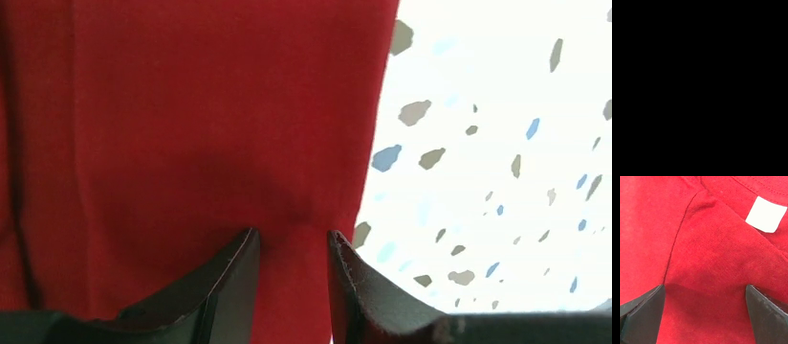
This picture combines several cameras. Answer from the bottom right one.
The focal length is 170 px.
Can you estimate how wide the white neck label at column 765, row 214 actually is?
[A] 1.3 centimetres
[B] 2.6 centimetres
[B] 2.6 centimetres
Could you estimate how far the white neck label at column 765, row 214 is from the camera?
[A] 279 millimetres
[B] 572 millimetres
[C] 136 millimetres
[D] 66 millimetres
[C] 136 millimetres
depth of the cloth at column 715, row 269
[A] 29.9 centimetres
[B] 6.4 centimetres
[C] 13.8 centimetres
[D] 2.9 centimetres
[C] 13.8 centimetres
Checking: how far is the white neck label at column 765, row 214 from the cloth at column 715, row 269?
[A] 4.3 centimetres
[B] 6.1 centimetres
[B] 6.1 centimetres
